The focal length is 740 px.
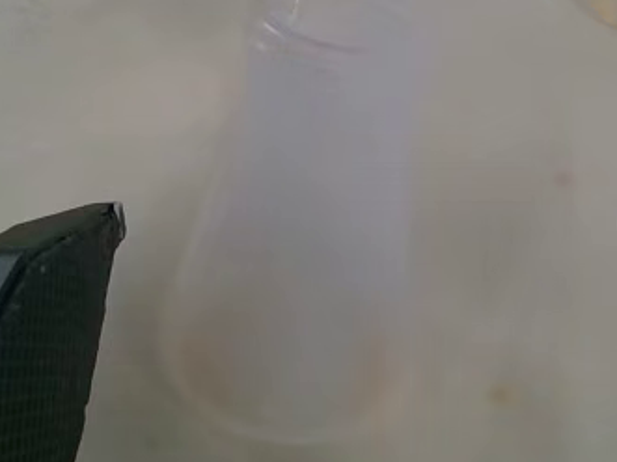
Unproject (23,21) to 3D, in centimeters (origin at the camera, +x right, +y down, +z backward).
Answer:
(-17.9, -13.2, -46.2)

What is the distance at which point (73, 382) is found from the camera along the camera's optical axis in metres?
0.08

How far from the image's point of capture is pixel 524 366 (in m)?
0.28

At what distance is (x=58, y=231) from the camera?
86 mm

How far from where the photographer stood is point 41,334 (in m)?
0.08

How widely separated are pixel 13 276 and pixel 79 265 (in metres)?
0.01

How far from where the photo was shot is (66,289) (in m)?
0.08

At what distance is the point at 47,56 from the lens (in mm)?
431

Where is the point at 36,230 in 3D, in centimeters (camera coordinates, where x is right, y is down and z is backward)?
(-3.2, 0.0, -8.7)

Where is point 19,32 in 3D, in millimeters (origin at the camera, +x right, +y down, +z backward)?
(-176, -122, -450)

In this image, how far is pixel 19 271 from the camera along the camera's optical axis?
0.07 meters

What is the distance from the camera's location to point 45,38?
449 millimetres

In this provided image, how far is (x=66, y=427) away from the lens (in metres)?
0.08
